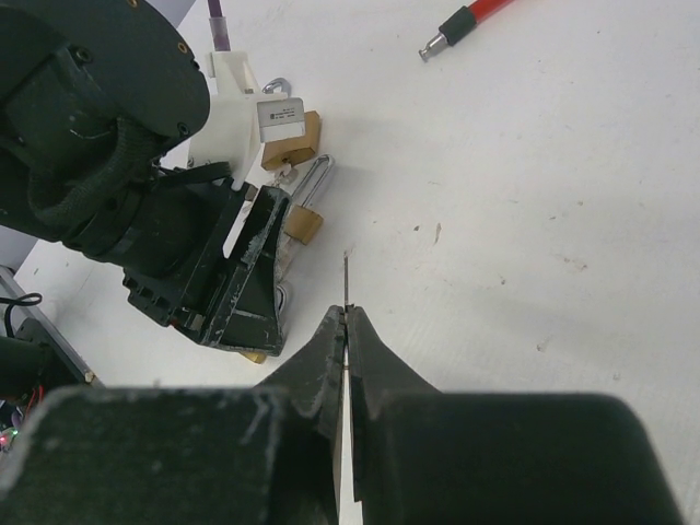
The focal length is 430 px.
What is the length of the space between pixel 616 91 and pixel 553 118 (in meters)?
0.037

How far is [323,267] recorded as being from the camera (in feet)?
1.058

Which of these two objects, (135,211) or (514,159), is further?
(514,159)

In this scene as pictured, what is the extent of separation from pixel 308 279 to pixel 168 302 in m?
0.111

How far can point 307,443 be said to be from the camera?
4.6 centimetres

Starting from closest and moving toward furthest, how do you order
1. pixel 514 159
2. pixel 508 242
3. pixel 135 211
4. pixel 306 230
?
1. pixel 135 211
2. pixel 508 242
3. pixel 514 159
4. pixel 306 230

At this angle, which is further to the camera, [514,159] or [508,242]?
[514,159]

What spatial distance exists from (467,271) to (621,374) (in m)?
0.097

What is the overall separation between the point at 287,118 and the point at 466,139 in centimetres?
12.8

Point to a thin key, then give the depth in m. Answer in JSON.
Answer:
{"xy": [347, 279], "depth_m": 0.306}

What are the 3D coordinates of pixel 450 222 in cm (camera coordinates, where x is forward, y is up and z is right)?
(28.2, 2.8, 6.5)

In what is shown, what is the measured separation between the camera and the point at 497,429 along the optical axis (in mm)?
32

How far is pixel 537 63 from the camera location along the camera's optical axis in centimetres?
29.8

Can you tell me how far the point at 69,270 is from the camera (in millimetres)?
538

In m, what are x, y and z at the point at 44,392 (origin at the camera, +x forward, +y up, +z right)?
(0.439, -0.132, -0.320)

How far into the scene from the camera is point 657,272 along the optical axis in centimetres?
21.0

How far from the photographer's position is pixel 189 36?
25.78 inches

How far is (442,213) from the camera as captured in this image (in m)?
0.288
